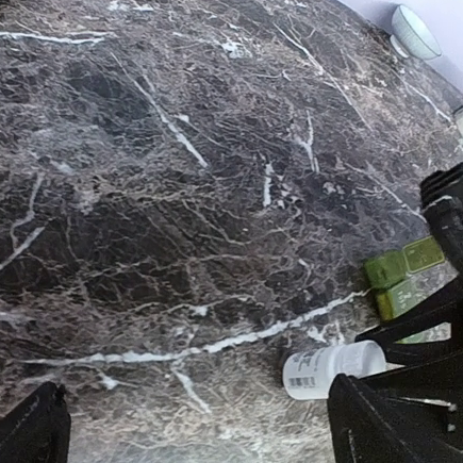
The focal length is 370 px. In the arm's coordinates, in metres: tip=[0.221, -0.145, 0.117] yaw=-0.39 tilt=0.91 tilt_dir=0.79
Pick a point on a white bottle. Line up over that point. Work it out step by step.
White bottle: pixel (309, 373)
Spot straight below the gripper: (113, 377)
Offset right in the image: about 0.105 m
Offset up in the image: about -0.001 m
Image right, in the arm's axes = (cos(yaw), sin(yaw)) = (cos(-0.39), sin(-0.39)) = (0.925, -0.380)
Image up, in the arm's axes = (-sin(yaw), cos(yaw)) = (0.380, 0.925)
Move = offset right * image right + offset up * image up = 0.105 * (0.925, -0.380) + (-0.001) * (0.380, 0.925) = (0.097, -0.041) m
New position = tip + move = (0.221, -0.145) + (0.097, -0.041) = (0.318, -0.186) m
Length of the move = sqrt(0.097^2 + (-0.041)^2) = 0.105 m
Lined up before moving (within 0.02 m)? 0.105 >= 0.02, so no
